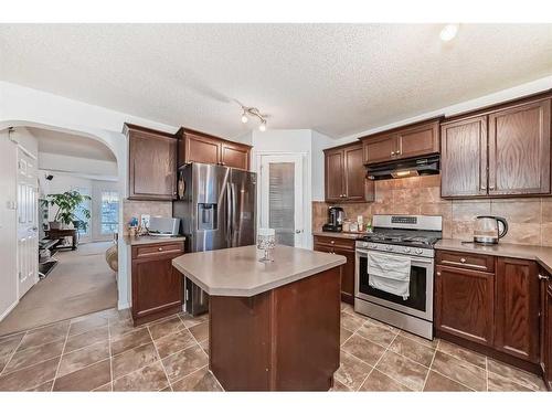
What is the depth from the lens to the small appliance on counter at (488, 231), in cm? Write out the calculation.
Edge pixels: (473, 229), (508, 229)
Physical size across the view ≈ 35.0 cm
Apparent size = 508 - 473 = 35 px
Focal length ≈ 210 px
Depth = focal length · physical size / apparent size = 210 · 35.0 / 35 = 210.0 cm
